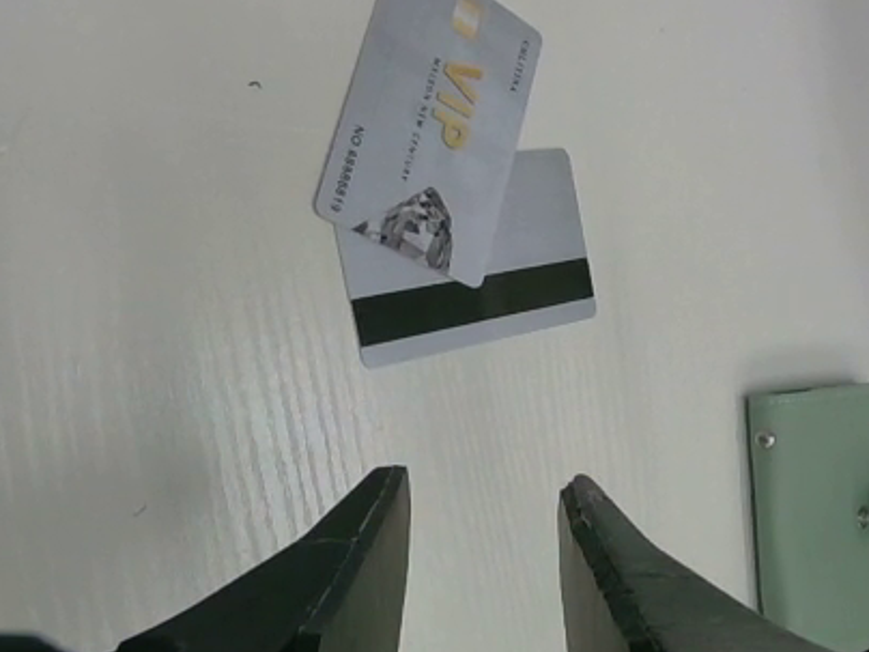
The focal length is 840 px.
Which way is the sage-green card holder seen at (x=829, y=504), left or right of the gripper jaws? right
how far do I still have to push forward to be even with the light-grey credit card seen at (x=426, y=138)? 122 mm
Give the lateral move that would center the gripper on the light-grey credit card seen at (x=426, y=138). 15 mm to the left
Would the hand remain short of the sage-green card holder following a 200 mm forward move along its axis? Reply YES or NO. NO
